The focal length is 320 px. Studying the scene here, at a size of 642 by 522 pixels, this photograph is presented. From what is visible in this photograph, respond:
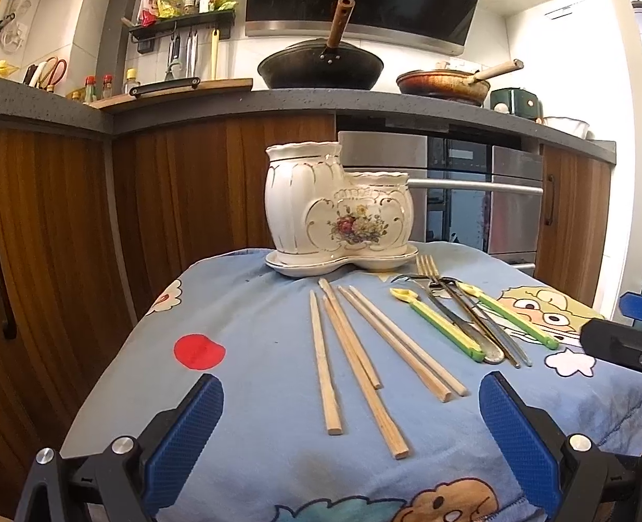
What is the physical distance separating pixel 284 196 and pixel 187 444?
27.8cm

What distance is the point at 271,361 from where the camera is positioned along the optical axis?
0.20 meters

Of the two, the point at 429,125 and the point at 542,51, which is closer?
the point at 429,125

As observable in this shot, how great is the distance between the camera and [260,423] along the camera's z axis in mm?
146

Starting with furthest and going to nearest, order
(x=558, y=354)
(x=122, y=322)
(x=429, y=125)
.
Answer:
(x=429, y=125) → (x=122, y=322) → (x=558, y=354)

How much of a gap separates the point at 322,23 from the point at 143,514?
131.7 centimetres

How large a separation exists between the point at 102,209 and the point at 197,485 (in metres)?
0.59

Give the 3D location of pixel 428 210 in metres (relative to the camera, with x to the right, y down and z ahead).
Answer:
(0.241, -0.118, 0.693)

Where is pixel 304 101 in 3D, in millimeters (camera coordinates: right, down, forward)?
(-36, -305, 558)

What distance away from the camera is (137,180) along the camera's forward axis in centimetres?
55.8

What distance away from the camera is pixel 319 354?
0.671 feet

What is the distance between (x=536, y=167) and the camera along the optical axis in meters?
0.72

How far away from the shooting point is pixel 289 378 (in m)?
0.18

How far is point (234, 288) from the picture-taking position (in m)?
0.33

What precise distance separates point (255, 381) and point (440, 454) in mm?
114

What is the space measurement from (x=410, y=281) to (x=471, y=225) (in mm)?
479

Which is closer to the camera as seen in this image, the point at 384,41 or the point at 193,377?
the point at 193,377

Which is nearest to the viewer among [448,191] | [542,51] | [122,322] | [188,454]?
[188,454]

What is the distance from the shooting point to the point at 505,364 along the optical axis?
7.02 inches

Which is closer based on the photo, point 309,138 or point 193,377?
point 193,377

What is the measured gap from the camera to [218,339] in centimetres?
22.9

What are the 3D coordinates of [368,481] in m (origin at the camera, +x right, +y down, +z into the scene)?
(0.018, 0.093, 0.111)

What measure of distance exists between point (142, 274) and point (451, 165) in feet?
2.37
